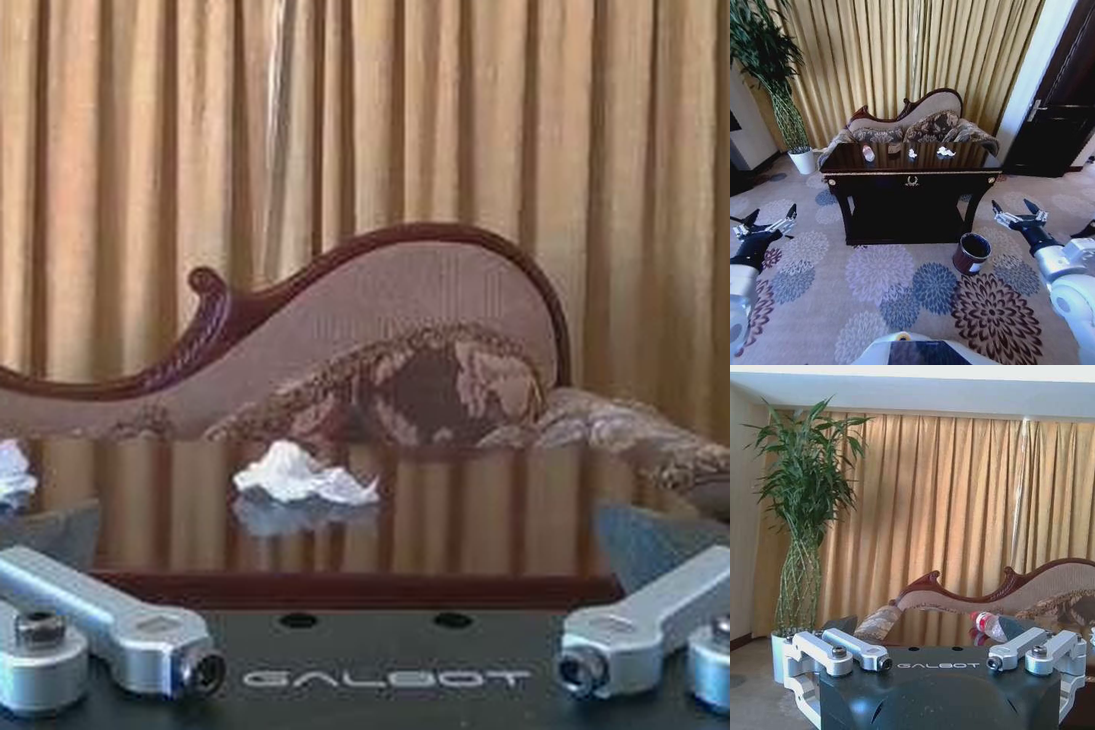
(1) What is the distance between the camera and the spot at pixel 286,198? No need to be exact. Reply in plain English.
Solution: The spot at pixel 286,198 sits about 276 centimeters away.
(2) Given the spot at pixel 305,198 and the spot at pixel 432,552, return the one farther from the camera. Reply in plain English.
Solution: The spot at pixel 305,198, by depth.
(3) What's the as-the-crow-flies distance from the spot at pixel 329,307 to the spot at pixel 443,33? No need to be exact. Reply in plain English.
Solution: Close to 98 centimeters.
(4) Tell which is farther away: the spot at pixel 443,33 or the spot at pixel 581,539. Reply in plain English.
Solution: Probably the spot at pixel 443,33.
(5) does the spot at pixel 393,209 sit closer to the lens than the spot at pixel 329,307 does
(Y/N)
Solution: N
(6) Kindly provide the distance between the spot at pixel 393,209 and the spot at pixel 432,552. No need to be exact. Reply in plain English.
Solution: The distance is about 216 centimeters.
